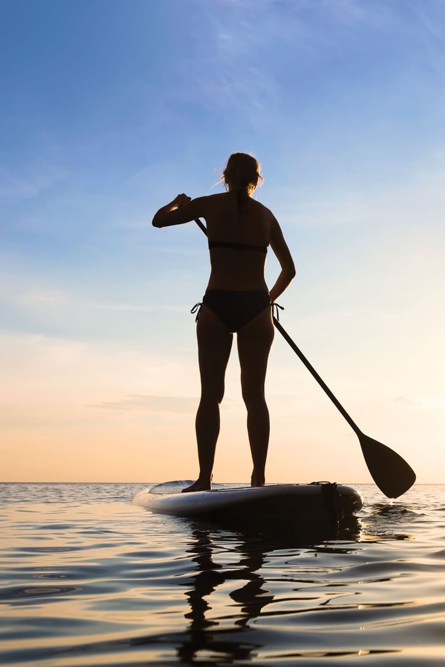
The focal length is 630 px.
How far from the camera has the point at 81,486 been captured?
29547mm

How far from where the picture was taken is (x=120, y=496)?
506 inches

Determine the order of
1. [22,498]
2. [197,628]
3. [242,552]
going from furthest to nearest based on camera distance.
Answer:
[22,498], [242,552], [197,628]

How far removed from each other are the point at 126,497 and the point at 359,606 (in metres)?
10.7

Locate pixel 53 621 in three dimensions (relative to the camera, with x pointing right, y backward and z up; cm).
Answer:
(-53, -195, -89)

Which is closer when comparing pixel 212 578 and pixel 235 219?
pixel 212 578

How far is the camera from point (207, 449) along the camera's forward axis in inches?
194

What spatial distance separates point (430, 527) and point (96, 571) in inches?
120

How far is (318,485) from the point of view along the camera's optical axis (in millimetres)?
4113

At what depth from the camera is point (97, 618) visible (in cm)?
197

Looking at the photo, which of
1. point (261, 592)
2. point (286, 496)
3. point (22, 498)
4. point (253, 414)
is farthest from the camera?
point (22, 498)

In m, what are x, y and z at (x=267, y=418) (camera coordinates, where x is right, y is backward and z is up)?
(0.35, -4.88, -0.66)

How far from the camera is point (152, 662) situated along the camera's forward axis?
1.49 m

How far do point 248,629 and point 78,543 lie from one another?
2.60 metres

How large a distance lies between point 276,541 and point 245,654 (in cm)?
232

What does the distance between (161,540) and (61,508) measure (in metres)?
4.56

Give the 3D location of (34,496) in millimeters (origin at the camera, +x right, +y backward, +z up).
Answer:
(-3821, -12742, -3311)

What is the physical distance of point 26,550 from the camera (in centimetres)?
370

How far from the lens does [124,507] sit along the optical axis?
8078 millimetres

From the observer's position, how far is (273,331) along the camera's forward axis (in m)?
4.98

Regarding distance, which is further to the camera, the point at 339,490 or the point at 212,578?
the point at 339,490

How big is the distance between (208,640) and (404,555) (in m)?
1.93

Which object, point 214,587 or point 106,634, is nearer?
point 106,634
